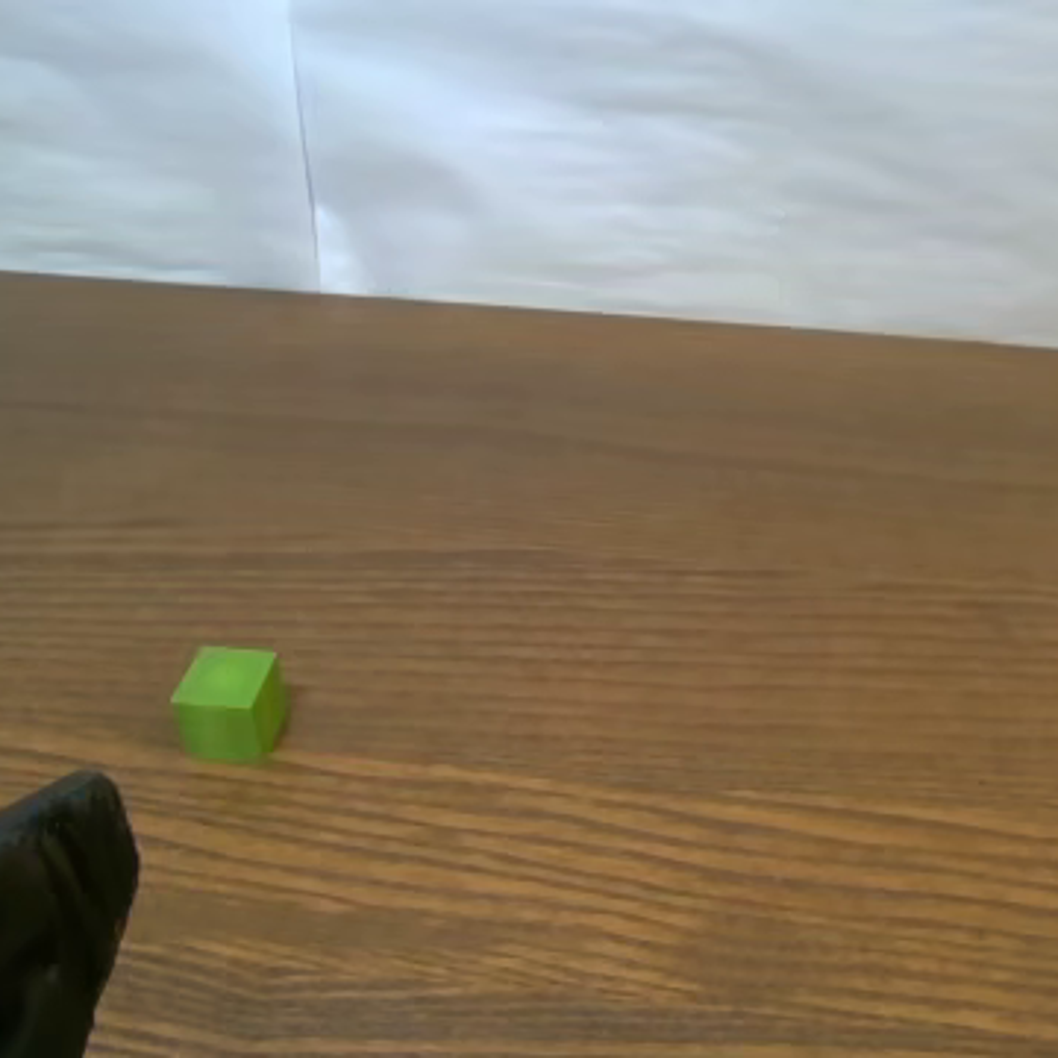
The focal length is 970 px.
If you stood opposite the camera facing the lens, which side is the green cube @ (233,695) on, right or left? Right.
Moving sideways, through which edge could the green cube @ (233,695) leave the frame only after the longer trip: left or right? Right.
